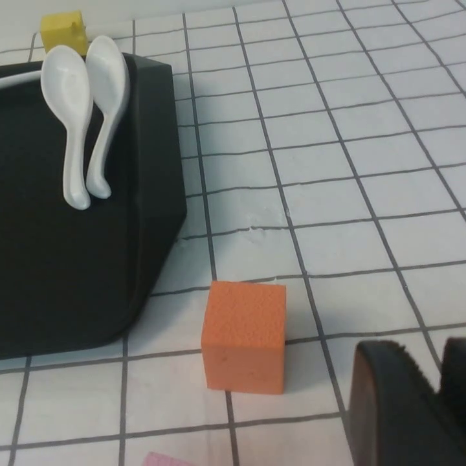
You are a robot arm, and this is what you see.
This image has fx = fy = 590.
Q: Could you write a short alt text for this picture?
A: A robot gripper hovers near an orange block on a white grid-lined surface, beside a black tray holding white spoons.
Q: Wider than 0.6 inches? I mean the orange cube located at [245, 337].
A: yes
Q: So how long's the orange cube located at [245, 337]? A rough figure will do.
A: 2 inches
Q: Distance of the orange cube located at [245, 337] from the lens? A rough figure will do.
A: 9 inches
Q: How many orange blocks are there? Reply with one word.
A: One
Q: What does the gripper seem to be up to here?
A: It seems to be getting ready to pick up a block, perhaps to move it to the black tray.
